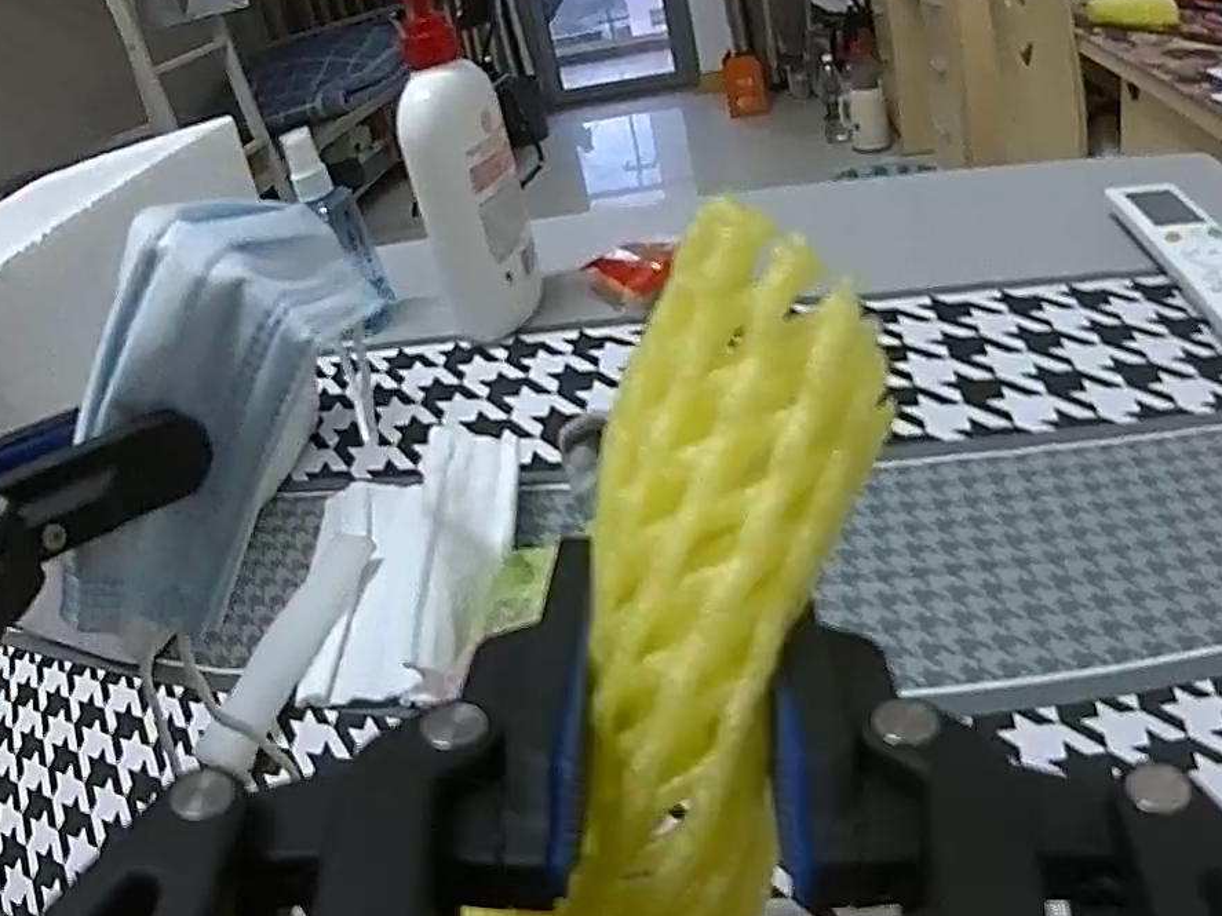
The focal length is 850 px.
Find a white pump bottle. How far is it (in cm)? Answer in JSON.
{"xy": [469, 182], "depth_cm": 39.6}
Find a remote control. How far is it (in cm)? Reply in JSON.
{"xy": [1219, 272], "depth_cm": 33.6}
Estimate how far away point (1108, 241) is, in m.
0.416
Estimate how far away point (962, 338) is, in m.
0.363
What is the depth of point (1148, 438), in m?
0.280
